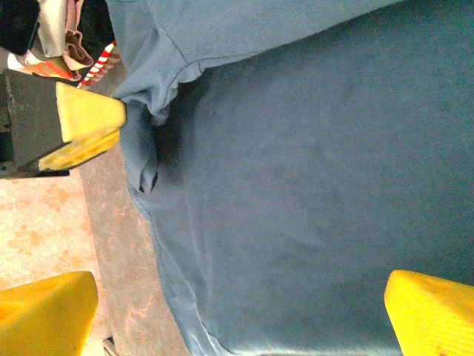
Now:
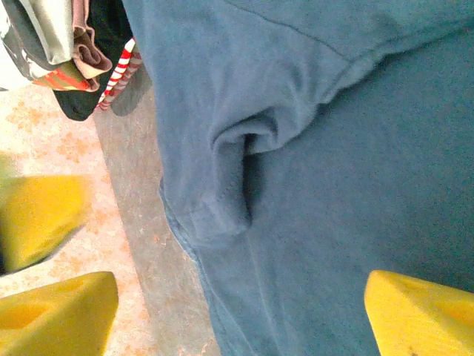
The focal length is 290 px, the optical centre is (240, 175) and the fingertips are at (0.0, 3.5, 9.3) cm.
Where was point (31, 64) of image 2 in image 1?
[28, 54]
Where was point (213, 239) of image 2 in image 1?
[161, 199]
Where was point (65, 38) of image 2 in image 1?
[59, 38]
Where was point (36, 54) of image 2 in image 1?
[36, 47]
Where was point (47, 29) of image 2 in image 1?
[45, 29]
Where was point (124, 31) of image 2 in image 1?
[106, 37]
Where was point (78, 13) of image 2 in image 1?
[70, 20]
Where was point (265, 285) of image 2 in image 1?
[195, 227]
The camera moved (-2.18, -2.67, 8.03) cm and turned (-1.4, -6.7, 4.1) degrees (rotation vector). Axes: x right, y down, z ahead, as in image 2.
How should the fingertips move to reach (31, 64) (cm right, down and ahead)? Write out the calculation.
Match in image 1: (28, 54)
Lens distortion: small
Without the rotation = (28, 54) rotated by (1.4, 6.7, -4.1) degrees = (67, 68)
Parallax in x = 67 − 31 = 36 px
Pixels from centre = 67 − 240 = -173 px
Depth = (focal length × move right − pixels from centre × move ahead) / parallax = (290 × (-2.18) − (-173) × 8.03) / 36 = (-632.2 − (-1389.19)) / 36 = 756.99 / 36 = 21.0 cm
Right of the camera ≈ -15.3 cm
Down from the camera ≈ -8.2 cm
Offset = (right, down, depth) − fingertips = (-15.3, -8.2, 21.0) − (0.0, 3.5, 9.3) = (-15.3, -11.7, 11.7) cm
Between the fingers? no
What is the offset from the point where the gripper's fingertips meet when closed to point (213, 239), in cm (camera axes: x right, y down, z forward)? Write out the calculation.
Match in image 1: (161, 199)
Lens distortion: small
Without the rotation = (161, 199) rotated by (1.4, 6.7, -4.1) degrees = (198, 196)
Parallax in y = 196 − 239 = -43 px
Pixels from centre = 196 − 175 = 21 px
Depth = (focal length × move down − pixels from centre × move ahead) / parallax = (290 × (-2.67) − 21 × 8.03) / (-43) = (-774.3 − 168.63) / (-43) = -942.93 / (-43) = 21.9 cm
Right of the camera = (x − centre x) × depth / focal length = (213 − 240) × 21.9 / 290 = -2.0 cm
Down from the camera = (y − centre y) × depth / focal length = (239 − 175) × 21.9 / 290 = 4.8 cm
Offset = (right, down, depth) − fingertips = (-2.0, 4.8, 21.9) − (0.0, 3.5, 9.3) = (-2.0, 1.3, 12.6) cm
Between the fingers? no
